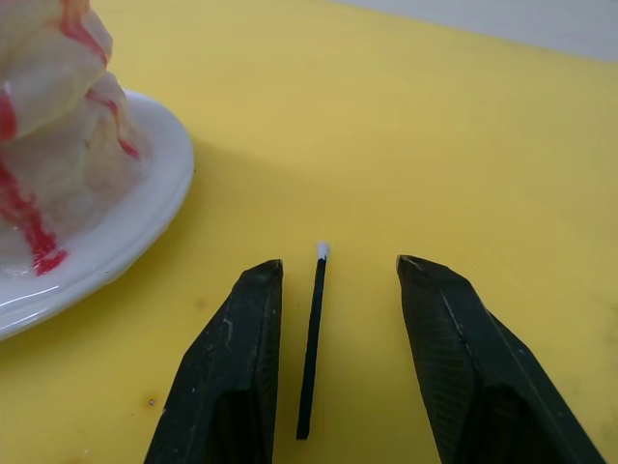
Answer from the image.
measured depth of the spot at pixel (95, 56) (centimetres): 8.9
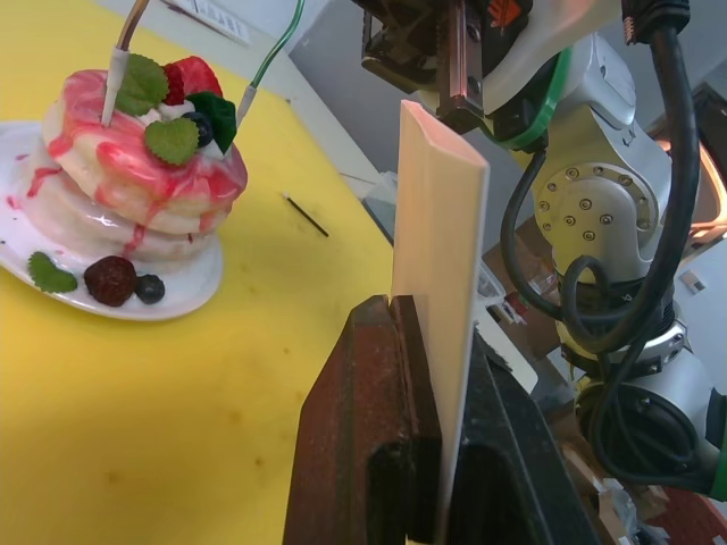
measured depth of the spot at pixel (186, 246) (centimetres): 20.8
